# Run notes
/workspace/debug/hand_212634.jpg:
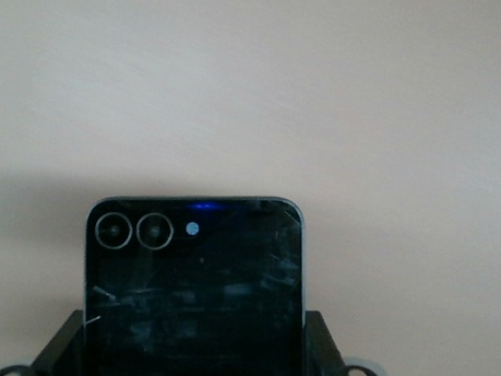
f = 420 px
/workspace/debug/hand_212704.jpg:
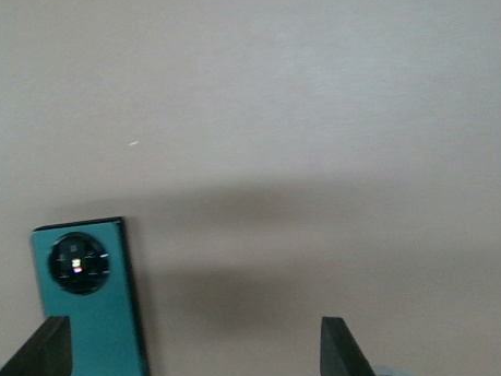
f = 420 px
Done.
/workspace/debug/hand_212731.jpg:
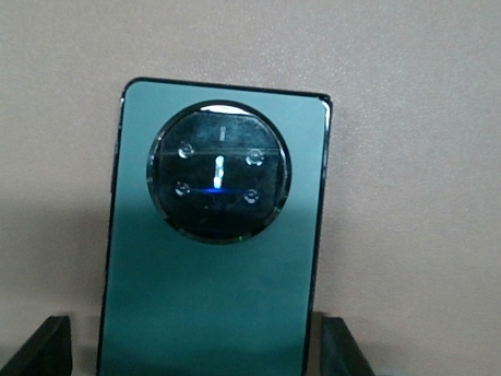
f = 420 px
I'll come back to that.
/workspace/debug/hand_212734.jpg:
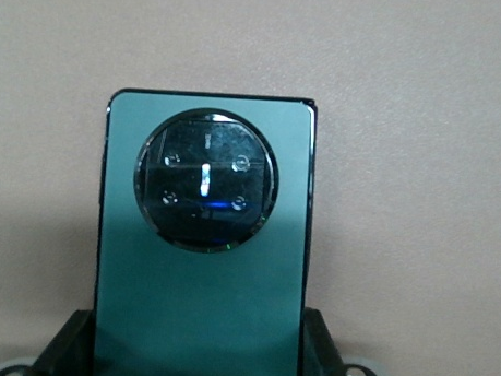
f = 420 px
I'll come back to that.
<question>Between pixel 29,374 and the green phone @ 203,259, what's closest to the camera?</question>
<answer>Pixel 29,374</answer>
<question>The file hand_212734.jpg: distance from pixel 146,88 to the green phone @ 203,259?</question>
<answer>Roughly 0.060 m</answer>
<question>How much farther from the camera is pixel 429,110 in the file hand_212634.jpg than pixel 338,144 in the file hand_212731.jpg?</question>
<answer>0.101 m</answer>
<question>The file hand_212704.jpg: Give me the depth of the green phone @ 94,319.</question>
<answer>Roughly 0.310 m</answer>
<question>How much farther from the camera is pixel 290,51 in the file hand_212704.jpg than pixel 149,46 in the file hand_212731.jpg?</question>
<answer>0.142 m</answer>
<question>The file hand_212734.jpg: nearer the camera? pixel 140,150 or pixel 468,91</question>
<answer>Pixel 140,150</answer>
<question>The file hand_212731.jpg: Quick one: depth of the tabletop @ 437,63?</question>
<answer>Roughly 0.156 m</answer>
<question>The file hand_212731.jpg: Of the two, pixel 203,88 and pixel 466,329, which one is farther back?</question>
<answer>Pixel 466,329</answer>
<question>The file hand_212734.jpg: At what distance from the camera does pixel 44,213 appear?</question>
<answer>Roughly 0.148 m</answer>
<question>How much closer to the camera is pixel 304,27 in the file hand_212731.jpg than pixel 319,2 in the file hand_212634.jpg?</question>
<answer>0.083 m</answer>
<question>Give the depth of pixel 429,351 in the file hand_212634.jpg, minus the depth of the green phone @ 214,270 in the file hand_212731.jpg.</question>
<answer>0.130 m</answer>
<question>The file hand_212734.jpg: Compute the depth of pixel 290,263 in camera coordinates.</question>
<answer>Roughly 0.141 m</answer>
